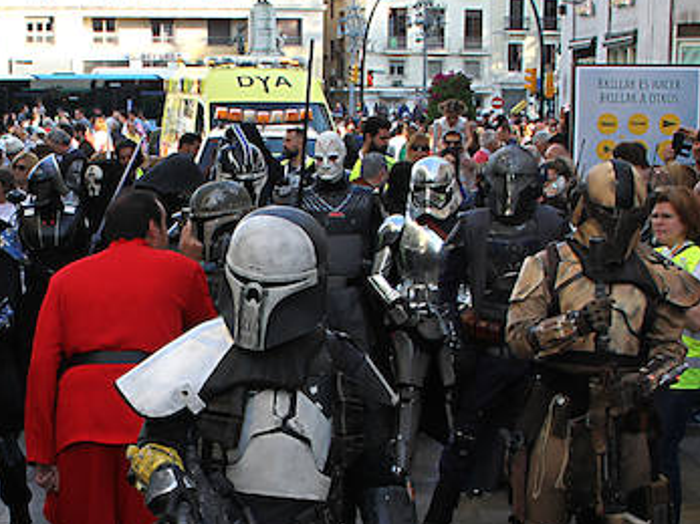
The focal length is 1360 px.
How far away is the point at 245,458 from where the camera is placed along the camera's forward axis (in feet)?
13.5

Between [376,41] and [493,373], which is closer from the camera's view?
[493,373]

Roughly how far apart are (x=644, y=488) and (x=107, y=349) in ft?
8.49

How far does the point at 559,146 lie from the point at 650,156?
2.25 m

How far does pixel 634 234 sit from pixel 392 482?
2.48m

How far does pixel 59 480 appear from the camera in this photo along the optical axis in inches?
206

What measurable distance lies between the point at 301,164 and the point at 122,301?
673 centimetres

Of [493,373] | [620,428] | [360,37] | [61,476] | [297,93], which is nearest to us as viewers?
[61,476]

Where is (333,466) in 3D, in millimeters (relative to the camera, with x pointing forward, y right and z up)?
(4234, -50, -638)

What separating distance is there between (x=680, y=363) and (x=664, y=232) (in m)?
1.47

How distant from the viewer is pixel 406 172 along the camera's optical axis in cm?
1231

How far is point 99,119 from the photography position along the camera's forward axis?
99.6 ft

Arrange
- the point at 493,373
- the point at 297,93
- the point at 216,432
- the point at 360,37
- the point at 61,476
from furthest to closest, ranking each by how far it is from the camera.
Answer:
1. the point at 360,37
2. the point at 297,93
3. the point at 493,373
4. the point at 61,476
5. the point at 216,432

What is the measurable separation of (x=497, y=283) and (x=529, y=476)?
2.11 m

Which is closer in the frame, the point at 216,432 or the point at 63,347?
the point at 216,432

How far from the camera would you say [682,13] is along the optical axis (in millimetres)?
28063

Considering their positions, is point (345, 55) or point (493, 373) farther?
point (345, 55)

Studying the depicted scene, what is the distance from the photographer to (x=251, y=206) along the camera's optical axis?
25.0ft

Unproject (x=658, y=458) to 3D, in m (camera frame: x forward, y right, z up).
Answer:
(7.23, 1.60, -1.03)

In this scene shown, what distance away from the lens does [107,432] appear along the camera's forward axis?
5.18 meters

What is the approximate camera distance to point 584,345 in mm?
6171

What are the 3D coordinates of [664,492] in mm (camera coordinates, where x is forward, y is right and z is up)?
(6494, 1465, -1087)

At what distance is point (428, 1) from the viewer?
69.4 metres
